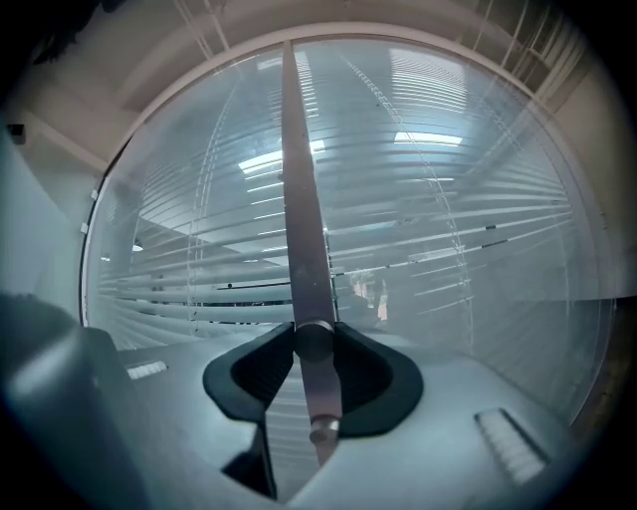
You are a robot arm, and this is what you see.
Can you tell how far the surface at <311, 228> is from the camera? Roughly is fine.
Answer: Looks like 0.12 meters.
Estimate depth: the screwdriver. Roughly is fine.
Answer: I'd need a view that shows the screwdriver, and this one doesn't.
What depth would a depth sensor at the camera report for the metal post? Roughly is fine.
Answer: Depth: 0.12 meters.
